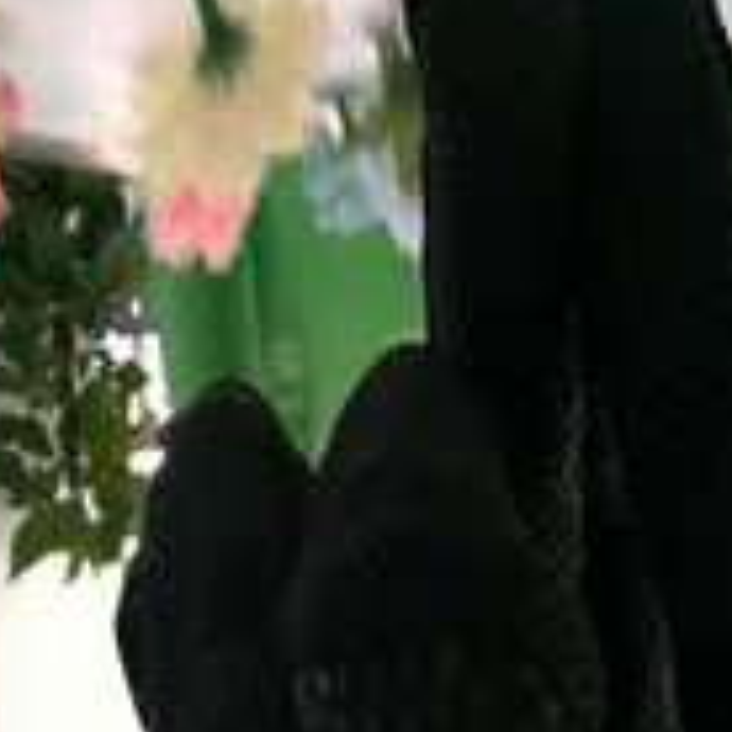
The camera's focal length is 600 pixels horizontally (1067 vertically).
lens-to-point <98, 283> distance	2.8 m
closer one (point <299, 411>, point <82, 209>)	point <299, 411>
point-to-point distance point <34, 628>–point <98, 336>	0.8 m
point <34, 628> z-depth	3.0 m
dist point <98, 283> to point <299, 411>	1.8 m
range point <92, 209> to point <92, 416>	0.5 m
